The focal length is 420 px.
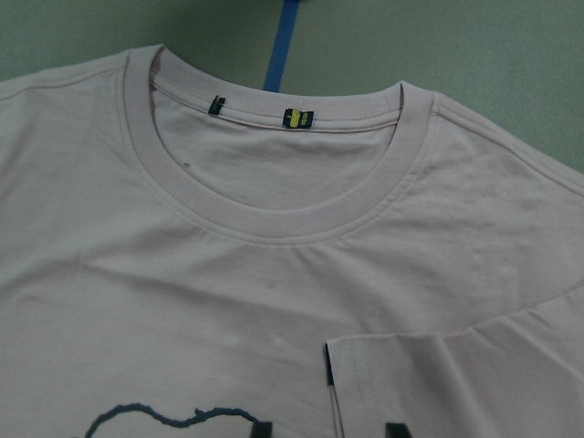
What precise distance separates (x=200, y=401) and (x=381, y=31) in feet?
0.779

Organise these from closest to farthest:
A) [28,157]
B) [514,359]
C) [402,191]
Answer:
[514,359], [402,191], [28,157]

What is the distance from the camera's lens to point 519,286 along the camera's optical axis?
213 millimetres

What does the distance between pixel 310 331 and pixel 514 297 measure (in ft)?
0.340

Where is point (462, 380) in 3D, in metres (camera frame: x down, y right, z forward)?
(0.078, 0.081, 0.203)

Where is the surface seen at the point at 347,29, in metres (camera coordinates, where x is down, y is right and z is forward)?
(-0.118, 0.034, 0.265)

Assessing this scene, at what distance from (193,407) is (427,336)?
0.402 feet

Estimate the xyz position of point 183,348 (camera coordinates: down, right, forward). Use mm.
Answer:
(69, -57, 221)

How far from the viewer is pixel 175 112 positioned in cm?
26.1

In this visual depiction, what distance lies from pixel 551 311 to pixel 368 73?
0.164 metres

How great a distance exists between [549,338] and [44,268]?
0.271 metres

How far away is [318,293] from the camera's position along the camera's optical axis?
222mm

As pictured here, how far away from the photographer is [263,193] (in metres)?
0.241

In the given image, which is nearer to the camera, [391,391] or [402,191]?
[391,391]

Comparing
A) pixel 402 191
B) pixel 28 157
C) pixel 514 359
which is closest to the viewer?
pixel 514 359

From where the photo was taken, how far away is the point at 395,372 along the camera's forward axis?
207 mm

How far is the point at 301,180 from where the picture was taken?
0.790 feet

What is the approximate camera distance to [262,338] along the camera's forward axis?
8.62 inches

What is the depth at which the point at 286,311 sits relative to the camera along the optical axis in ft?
0.726

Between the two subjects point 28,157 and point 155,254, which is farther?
point 28,157

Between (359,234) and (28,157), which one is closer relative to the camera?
(359,234)

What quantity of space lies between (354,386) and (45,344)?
0.548ft

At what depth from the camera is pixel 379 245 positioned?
0.740ft
